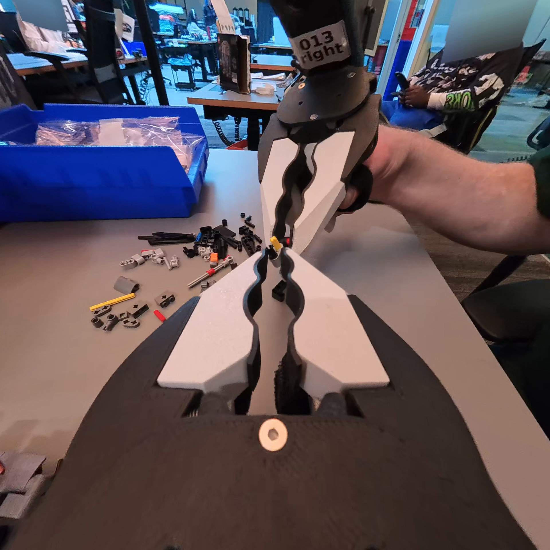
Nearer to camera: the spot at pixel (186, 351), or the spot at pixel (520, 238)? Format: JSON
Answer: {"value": "spot at pixel (186, 351)"}
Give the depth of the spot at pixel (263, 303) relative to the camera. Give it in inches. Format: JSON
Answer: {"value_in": 10}
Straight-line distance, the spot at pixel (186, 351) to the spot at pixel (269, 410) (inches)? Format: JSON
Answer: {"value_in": 5}
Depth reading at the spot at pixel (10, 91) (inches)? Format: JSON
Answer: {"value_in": 14}
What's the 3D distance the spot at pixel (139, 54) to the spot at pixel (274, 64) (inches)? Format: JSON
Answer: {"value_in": 68}
